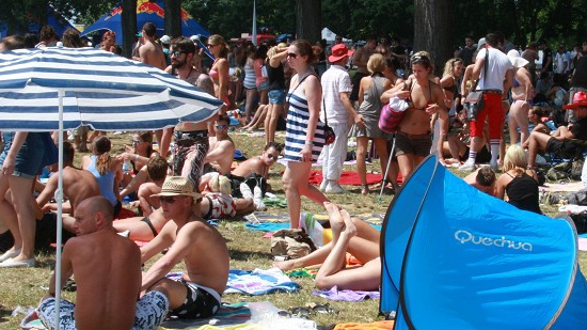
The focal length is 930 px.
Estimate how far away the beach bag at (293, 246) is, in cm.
819.5
